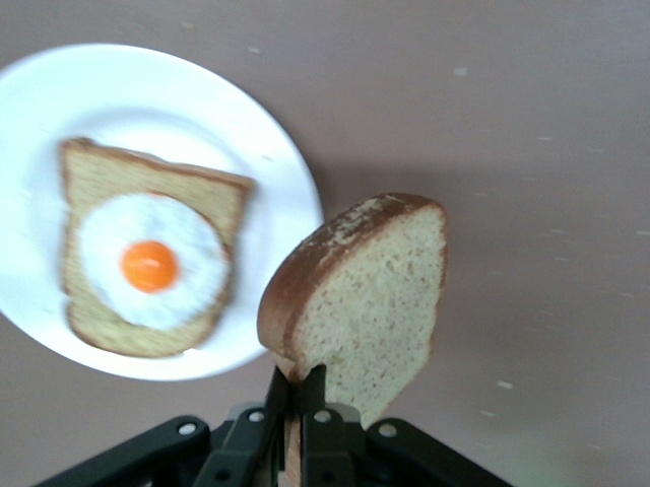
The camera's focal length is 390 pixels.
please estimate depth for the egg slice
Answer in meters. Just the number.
0.245

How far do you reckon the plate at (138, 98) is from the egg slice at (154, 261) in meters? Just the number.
0.097

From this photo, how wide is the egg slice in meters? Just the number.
0.089

